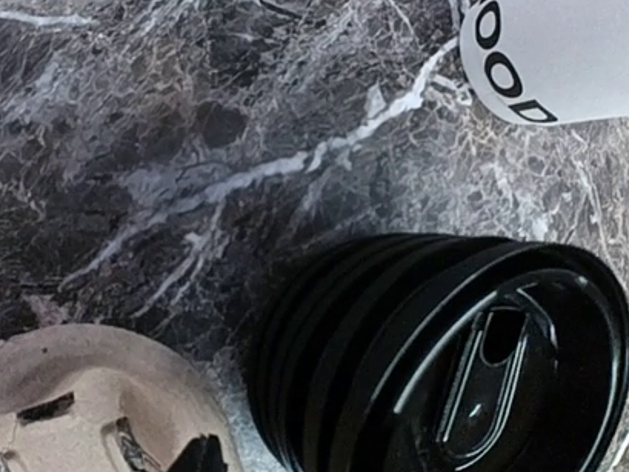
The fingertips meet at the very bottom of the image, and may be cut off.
The vertical component of the marble at (137,46)'s offset from the gripper axis, in the wrist image, is 0.059m up.
Ignoring sideways offset, the marble at (137,46) is ahead of the fingertips along the gripper's pointing direction by 0.110m.
Compared with the fingertips, the marble at (137,46) sits off to the side by 0.057m left.
